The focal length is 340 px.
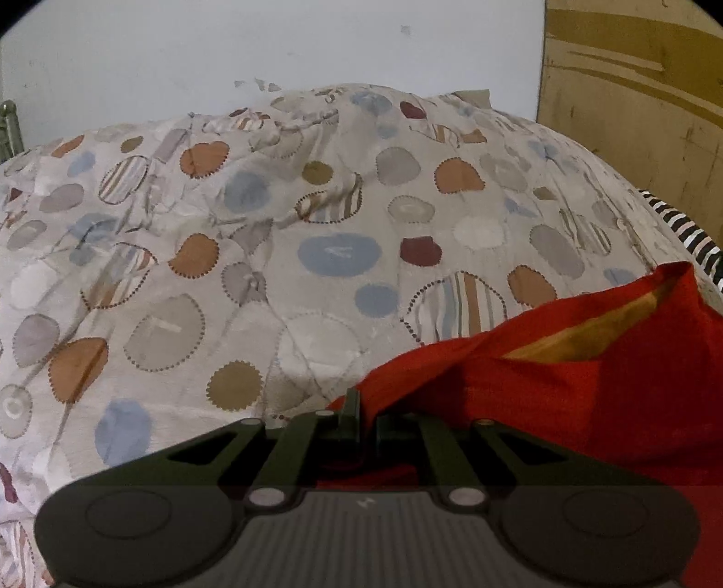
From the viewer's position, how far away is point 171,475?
60mm

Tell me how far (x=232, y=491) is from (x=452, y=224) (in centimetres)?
31.0

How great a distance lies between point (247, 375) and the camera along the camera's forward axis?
210 mm

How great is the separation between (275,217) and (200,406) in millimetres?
202

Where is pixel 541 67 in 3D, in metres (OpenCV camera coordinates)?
(0.754, -0.984, 1.067)

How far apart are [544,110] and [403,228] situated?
4.340 ft

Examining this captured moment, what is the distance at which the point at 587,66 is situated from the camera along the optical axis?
2.687 feet

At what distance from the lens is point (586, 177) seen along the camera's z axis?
428 mm

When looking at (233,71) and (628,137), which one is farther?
(233,71)

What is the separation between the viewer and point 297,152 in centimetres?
36.7

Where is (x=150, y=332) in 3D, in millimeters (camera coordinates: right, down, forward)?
(-163, 27, 226)

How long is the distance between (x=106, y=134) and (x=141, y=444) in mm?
483

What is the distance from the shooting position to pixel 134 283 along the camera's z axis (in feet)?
0.837

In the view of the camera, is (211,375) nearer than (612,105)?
Yes

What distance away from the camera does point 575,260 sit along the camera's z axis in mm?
303

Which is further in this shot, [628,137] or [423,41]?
[423,41]

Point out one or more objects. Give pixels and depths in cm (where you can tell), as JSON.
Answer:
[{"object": "cardboard panel", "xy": [639, 112]}, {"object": "red garment", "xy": [570, 387]}, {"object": "beige bedspread", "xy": [272, 253], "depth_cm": 29.6}]

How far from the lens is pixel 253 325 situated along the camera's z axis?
0.790 feet
